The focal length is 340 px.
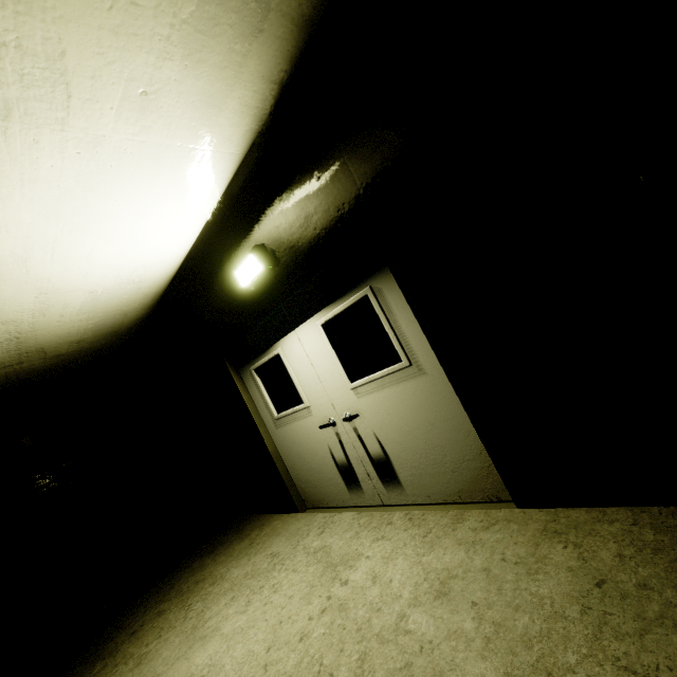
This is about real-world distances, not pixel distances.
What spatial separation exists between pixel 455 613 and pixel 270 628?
155cm

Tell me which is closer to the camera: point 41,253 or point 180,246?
point 41,253

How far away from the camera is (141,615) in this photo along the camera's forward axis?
406 centimetres

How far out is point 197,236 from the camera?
3615mm

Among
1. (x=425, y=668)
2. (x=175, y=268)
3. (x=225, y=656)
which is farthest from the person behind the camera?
(x=175, y=268)

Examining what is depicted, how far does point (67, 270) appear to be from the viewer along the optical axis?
309 centimetres

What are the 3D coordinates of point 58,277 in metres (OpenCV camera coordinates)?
(-2.58, -0.56, 3.13)

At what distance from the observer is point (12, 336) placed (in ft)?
12.1

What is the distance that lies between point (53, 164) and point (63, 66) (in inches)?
25.9

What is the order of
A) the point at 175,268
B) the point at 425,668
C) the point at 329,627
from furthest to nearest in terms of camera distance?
the point at 175,268, the point at 329,627, the point at 425,668

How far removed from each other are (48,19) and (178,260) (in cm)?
257

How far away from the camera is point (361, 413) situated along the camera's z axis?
350cm

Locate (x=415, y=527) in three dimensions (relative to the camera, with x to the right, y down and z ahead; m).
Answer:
(0.68, 1.67, 3.00)

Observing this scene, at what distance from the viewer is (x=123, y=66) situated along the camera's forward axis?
1751mm

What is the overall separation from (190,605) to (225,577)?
1.34 ft

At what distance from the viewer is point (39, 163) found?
2020 millimetres

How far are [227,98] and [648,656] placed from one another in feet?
11.7

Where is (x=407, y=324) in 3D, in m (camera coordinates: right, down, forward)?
(0.58, -0.12, 2.85)

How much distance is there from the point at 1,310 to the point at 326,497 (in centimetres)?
396

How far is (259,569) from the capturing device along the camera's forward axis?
368cm

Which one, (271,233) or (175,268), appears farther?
(175,268)

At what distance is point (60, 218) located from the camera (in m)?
2.49

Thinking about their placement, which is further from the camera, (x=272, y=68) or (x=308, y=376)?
(x=308, y=376)
